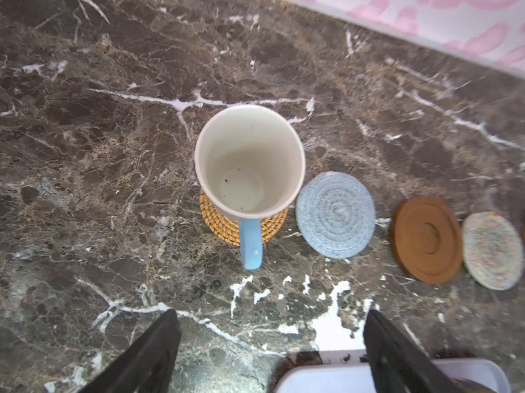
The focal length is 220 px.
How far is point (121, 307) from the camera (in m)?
0.225
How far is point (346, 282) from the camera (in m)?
0.276
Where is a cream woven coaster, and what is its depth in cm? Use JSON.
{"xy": [492, 250], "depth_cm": 31.9}
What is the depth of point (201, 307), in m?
0.239
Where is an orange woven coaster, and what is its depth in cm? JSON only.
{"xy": [217, 223], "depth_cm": 25.2}
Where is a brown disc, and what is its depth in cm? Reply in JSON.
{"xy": [427, 240], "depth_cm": 30.1}
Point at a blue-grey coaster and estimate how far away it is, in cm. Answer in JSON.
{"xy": [336, 215], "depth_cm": 28.2}
